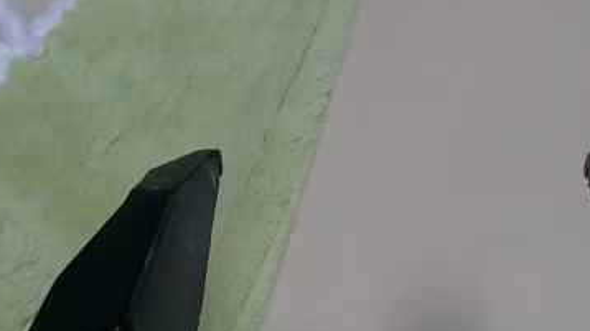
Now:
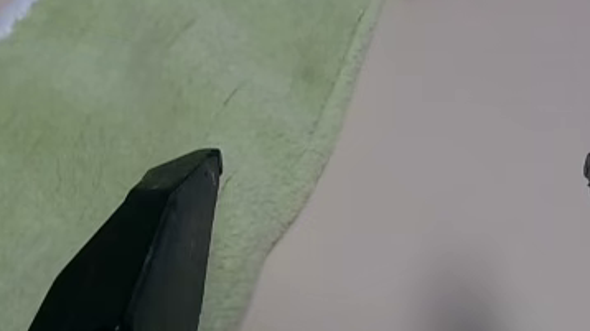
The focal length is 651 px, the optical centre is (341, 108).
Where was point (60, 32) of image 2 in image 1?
out of view
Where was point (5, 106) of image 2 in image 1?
out of view
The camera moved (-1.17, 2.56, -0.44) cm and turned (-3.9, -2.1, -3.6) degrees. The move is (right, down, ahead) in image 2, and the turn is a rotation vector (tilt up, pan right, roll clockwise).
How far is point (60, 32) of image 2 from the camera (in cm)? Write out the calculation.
Match in image 1: out of view, so can't triangulate
Depth: about 23.1 cm
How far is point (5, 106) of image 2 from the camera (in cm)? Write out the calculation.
Match in image 1: out of view, so can't triangulate
Depth: about 21.0 cm
